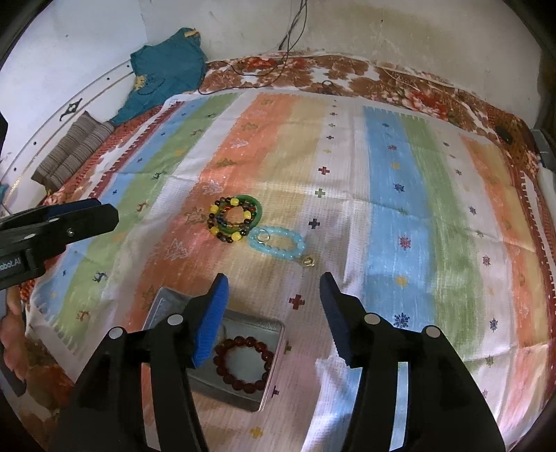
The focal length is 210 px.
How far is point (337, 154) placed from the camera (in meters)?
0.385

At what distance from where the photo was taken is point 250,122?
18.78 inches

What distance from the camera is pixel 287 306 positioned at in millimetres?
247

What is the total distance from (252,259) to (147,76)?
101.4 cm

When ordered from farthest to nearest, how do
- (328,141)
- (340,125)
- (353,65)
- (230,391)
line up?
(353,65) > (340,125) > (328,141) > (230,391)

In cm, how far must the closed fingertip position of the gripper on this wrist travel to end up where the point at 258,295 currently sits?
14.1

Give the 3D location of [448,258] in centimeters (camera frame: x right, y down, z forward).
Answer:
(26.5, 4.9, 25.1)

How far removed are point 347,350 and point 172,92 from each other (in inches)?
37.32

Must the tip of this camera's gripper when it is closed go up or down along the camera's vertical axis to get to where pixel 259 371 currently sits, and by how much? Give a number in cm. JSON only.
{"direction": "down", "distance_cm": 12.5}

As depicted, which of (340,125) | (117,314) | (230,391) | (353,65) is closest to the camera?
(230,391)

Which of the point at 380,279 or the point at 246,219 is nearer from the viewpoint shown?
the point at 380,279

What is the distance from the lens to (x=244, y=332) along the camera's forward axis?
225mm

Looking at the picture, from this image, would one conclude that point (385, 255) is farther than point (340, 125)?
No

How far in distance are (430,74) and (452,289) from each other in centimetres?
88.0

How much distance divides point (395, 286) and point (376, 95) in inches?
24.64

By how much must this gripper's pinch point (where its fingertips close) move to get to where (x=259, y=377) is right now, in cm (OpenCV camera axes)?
(-2.2, 13.0, 6.6)

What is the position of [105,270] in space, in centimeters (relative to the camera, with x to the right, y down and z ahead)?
(-29.9, 7.5, 27.8)

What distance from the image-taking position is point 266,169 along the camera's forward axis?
37.7 centimetres

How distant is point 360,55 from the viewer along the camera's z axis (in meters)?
0.615

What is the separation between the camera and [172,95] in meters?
0.661

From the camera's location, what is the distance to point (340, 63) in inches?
24.56

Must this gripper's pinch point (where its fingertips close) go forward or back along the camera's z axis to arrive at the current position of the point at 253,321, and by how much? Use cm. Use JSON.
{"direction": "forward", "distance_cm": 7.4}

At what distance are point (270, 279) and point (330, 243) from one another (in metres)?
0.095

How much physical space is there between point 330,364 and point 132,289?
0.290 metres

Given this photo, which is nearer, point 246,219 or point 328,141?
point 246,219

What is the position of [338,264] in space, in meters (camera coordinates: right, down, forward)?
(0.079, 0.048, 0.268)

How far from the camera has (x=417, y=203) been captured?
1.021ft
